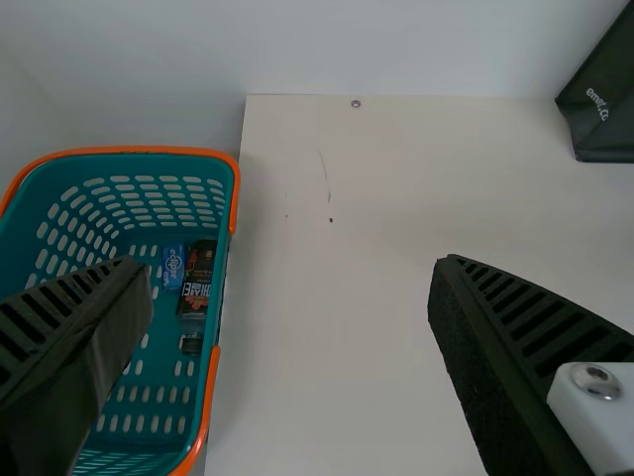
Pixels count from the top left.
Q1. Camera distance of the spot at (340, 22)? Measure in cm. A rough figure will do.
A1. 50 cm.

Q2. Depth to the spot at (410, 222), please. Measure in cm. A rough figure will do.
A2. 50 cm.

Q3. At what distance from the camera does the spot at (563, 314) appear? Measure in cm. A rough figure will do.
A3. 8 cm.

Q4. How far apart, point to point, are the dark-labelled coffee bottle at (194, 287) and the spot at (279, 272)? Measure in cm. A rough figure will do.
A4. 14 cm.

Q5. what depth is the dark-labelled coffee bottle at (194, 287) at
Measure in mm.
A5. 534 mm.

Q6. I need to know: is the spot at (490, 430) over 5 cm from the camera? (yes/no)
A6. Yes.

